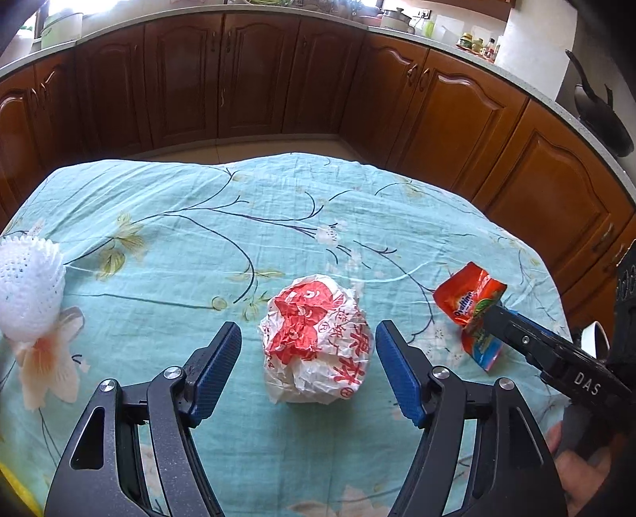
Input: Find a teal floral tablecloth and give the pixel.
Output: (247, 223)
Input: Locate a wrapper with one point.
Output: (473, 306)
